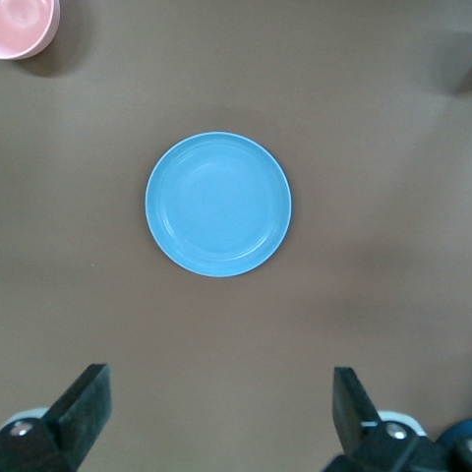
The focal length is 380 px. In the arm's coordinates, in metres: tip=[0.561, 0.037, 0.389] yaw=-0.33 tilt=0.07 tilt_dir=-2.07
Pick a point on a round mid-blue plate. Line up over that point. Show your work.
Round mid-blue plate: pixel (218, 196)
Going straight down, the gripper lands at: (243, 228)
Error right in the picture ≈ -0.033 m
Error up in the picture ≈ 0.047 m
Picture right, in the arm's axes = (cos(yaw), sin(yaw)) = (cos(-0.33), sin(-0.33)) = (0.946, -0.324)
Picture up, in the arm's axes = (-sin(yaw), cos(yaw)) = (0.324, 0.946)
Move = error right · picture right + error up · picture up = -0.033 · (0.946, -0.324) + 0.047 · (0.324, 0.946) = (-0.016, 0.055) m
Target = tip + move = (0.561, 0.037) + (-0.016, 0.055) = (0.545, 0.092) m
Distance to move = √((-0.016)² + 0.055²) = 0.057 m
Lined up already (within 0.02 m)? 0.057 ≥ 0.02, so no
